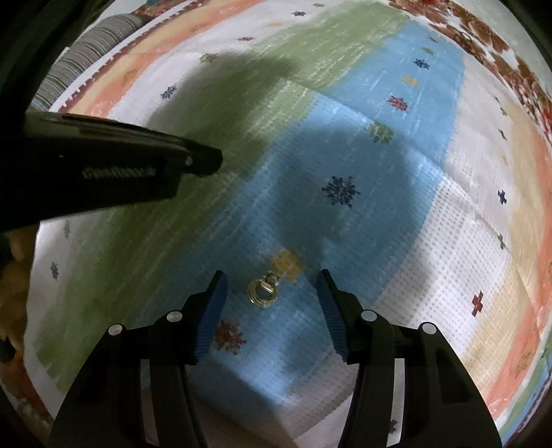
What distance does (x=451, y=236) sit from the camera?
0.366 ft

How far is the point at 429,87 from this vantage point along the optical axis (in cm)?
14.7

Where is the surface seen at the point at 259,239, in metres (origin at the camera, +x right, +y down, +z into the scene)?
(-0.010, 0.008, 0.126)

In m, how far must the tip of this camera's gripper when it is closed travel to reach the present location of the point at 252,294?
0.018

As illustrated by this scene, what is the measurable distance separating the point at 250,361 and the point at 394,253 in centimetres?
11.1

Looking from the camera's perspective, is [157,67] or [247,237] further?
[157,67]

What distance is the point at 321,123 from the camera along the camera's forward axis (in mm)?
141

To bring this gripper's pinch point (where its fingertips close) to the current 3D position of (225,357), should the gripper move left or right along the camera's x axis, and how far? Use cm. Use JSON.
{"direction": "left", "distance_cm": 3.2}

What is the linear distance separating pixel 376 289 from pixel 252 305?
0.075m

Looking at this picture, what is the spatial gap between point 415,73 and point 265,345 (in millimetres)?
295

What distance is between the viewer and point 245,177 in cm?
13.5

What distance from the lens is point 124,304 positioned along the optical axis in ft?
0.386

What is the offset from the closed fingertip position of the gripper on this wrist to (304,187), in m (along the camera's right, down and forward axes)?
(0.017, -0.060, 0.002)

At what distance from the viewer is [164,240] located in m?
0.128

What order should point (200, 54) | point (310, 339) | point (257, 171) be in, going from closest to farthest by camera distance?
point (310, 339)
point (257, 171)
point (200, 54)

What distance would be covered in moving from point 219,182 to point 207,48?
7.56 inches

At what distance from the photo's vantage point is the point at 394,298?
0.109m

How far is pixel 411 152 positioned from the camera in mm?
129

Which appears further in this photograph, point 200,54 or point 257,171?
point 200,54

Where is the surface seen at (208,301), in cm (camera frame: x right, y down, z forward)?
(-2.9, 3.3, 8.5)

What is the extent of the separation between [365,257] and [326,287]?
3.6 cm

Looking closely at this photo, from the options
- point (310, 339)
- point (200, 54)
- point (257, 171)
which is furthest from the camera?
point (200, 54)

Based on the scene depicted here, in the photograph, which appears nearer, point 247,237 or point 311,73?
point 247,237

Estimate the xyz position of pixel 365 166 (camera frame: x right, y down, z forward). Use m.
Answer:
(0.061, -0.039, 0.131)

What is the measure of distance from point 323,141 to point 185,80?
0.155 meters

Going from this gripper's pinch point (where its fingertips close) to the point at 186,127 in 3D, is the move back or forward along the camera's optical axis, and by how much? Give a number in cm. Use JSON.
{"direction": "forward", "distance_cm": 1.9}

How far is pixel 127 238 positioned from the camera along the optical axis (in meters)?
0.129
